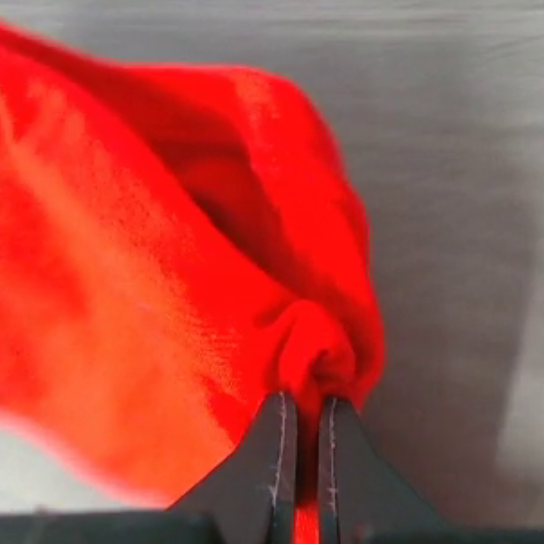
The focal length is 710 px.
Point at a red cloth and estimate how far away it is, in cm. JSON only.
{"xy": [96, 251], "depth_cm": 17.4}
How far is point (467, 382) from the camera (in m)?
0.249
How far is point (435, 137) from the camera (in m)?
0.240
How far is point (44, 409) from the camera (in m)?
0.203
